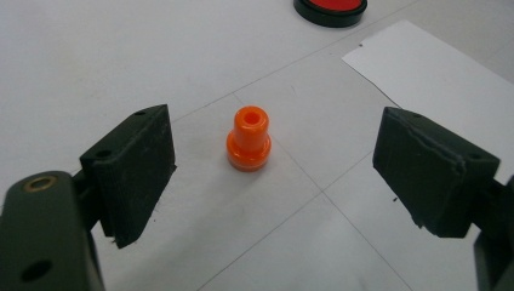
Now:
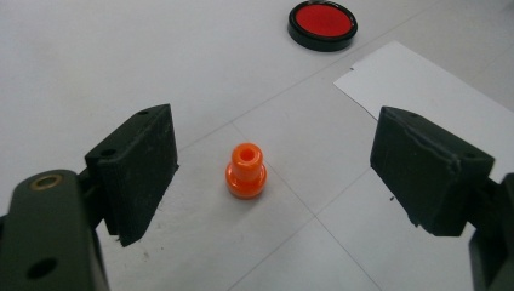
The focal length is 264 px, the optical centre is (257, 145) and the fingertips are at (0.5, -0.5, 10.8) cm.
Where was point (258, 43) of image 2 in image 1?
[262, 15]
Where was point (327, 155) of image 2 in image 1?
[336, 130]
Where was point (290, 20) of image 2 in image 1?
out of view
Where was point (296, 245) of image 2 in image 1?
[302, 221]
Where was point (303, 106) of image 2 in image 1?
[310, 79]
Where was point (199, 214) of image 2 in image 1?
[196, 185]
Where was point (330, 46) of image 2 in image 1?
[338, 22]
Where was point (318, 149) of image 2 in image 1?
[325, 123]
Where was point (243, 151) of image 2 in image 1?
[248, 114]
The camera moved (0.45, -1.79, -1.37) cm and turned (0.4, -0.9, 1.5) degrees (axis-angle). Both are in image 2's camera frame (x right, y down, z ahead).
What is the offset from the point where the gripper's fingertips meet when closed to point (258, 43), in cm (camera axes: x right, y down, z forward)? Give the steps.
Match in image 1: (262, 15)
Lens distortion: small
Without the rotation = (262, 15) rotated by (-0.4, 0.9, -1.5) degrees = (263, 17)
Disparity in y = 17 - 43 = -26 px
Pixels from centre = 17 - 145 = -128 px
Depth = (focal length * move down - pixels from centre * move ahead) / disparity = (264 * (-1.79) - (-128) * (-1.37)) / (-26) = (-472.56 - 175.36) / (-26) = -647.92 / (-26) = 24.9 cm
Right of the camera = (x - centre x) * depth / focal length = (258 - 257) * 24.9 / 264 = 0.1 cm
Down from the camera = (y - centre y) * depth / focal length = (43 - 145) * 24.9 / 264 = -9.6 cm
Offset = (right, down, depth) - fingertips = (0.1, -9.6, 24.9) - (0.5, -0.5, 10.8) = (-0.4, -9.1, 14.1) cm
Between the fingers? no
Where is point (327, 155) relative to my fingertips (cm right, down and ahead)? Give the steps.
Match in image 1: (336, 130)
Lens distortion: small
Without the rotation = (336, 130) rotated by (-0.4, 0.9, -1.5) degrees = (340, 130)
Disparity in y = 130 - 155 = -25 px
Pixels from centre = 130 - 145 = -15 px
Depth = (focal length * move down - pixels from centre * move ahead) / disparity = (264 * (-1.79) - (-15) * (-1.37)) / (-25) = (-472.56 - 20.55) / (-25) = -493.11 / (-25) = 19.7 cm
Right of the camera = (x - centre x) * depth / focal length = (327 - 257) * 19.7 / 264 = 5.2 cm
Down from the camera = (y - centre y) * depth / focal length = (155 - 145) * 19.7 / 264 = 0.7 cm
Offset = (right, down, depth) - fingertips = (5.2, 0.7, 19.7) - (0.5, -0.5, 10.8) = (4.7, 1.2, 8.9) cm
Between the fingers? no
